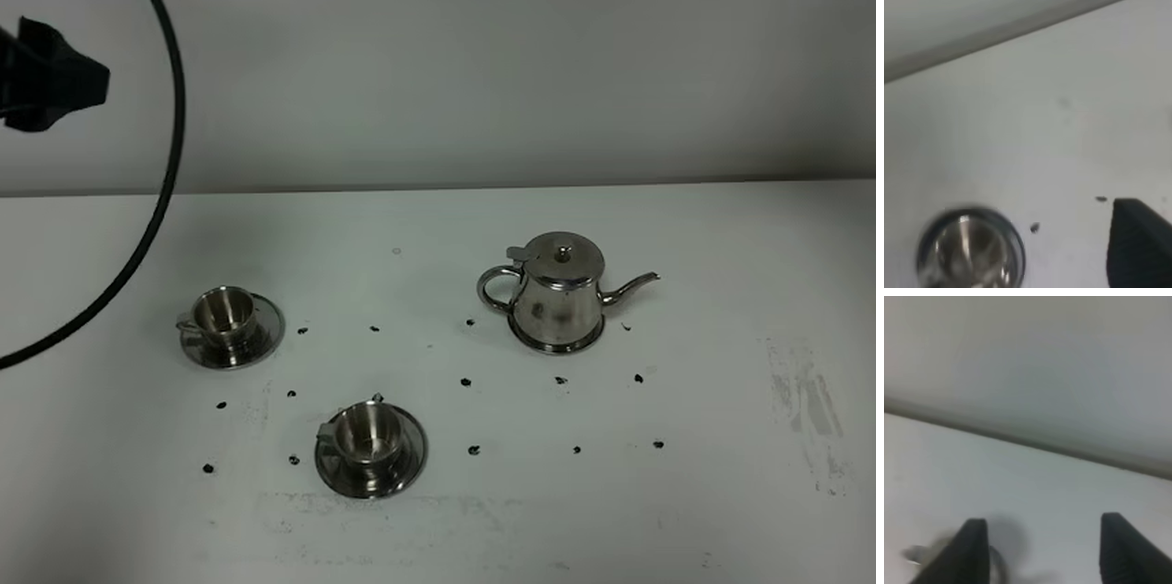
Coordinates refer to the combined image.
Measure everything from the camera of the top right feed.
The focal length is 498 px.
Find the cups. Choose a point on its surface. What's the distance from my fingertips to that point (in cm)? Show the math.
Where the fingertips would meet: at (989, 215), depth: about 12.4 cm
Cups: at (969, 254), depth: about 43.0 cm
Ahead = object depth - fingertip depth = 43.0 - 12.4 = 30.6 cm
Right of the fingertips: about -0.9 cm
Down from the fingertips: about 10.7 cm
Total distance = sqrt(ahead^2 + right^2 + down^2) = sqrt(30.6^2 + (-0.9)^2 + 10.7^2) = 32.4 cm
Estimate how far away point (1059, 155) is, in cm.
49.3
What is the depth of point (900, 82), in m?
0.526
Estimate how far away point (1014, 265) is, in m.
0.423
